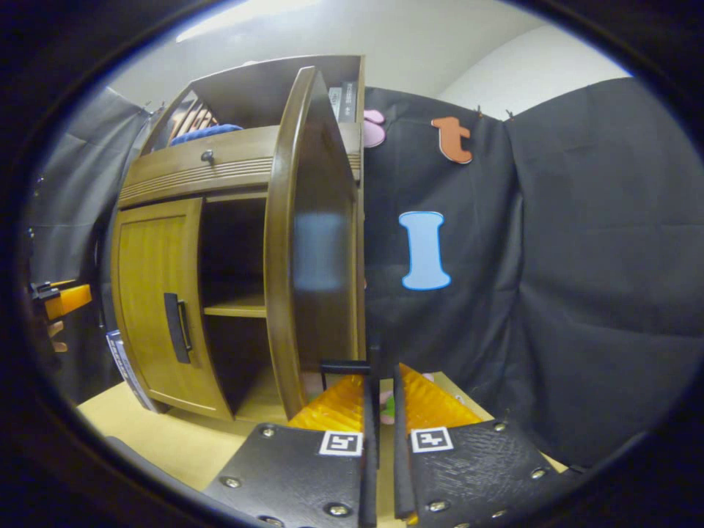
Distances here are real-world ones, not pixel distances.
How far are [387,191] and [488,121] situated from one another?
0.810 m

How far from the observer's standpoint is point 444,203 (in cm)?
81.1

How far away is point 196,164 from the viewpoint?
349mm

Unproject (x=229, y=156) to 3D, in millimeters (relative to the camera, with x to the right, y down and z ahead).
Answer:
(-234, -227, 356)

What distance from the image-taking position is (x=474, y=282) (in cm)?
80.9

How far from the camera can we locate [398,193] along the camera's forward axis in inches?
31.46

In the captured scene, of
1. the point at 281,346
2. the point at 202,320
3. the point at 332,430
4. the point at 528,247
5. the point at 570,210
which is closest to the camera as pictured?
the point at 332,430

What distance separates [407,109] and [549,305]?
43.71 inches

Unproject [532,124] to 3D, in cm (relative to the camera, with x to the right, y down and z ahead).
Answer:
(86.4, -81.4, 70.6)

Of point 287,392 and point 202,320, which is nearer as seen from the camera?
point 287,392

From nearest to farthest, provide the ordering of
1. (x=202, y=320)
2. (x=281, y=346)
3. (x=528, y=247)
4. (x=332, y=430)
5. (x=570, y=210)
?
(x=332, y=430)
(x=281, y=346)
(x=202, y=320)
(x=570, y=210)
(x=528, y=247)

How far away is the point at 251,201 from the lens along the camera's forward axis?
383mm

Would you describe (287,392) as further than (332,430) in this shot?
Yes

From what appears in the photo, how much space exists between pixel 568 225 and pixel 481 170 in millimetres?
463

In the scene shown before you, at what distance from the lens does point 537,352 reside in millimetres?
667

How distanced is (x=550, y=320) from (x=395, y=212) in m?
0.764

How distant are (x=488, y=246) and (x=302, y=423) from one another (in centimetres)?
94.2

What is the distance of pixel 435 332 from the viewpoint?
0.800m

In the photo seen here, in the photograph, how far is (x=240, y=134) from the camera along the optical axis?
0.359m

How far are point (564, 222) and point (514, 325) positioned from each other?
0.543 meters

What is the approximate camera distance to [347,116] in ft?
1.512

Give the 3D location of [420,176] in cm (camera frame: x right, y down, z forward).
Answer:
(25.3, -38.1, 81.1)

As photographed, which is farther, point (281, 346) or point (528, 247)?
point (528, 247)
